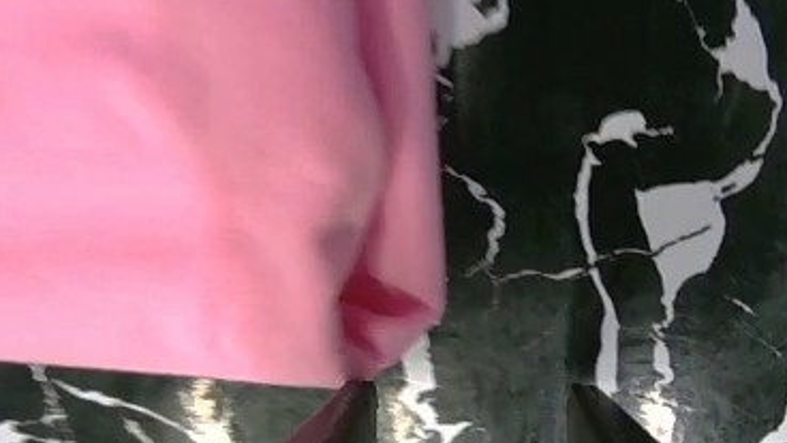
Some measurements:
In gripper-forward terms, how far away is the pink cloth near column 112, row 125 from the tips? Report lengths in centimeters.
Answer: 1.1cm.
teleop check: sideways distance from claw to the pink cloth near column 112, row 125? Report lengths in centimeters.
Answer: 4.9cm left.
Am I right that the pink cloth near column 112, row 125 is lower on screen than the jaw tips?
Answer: No.
